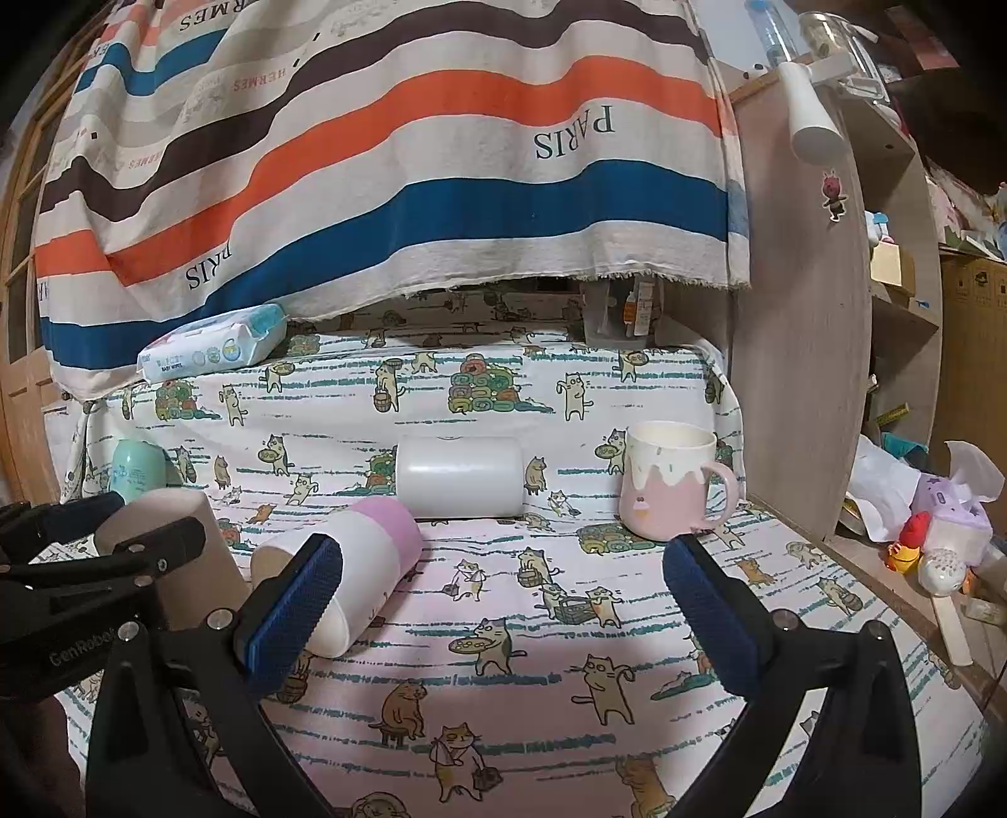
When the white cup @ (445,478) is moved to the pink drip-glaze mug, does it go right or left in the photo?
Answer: Right
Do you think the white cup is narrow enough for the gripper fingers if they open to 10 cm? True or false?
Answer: True
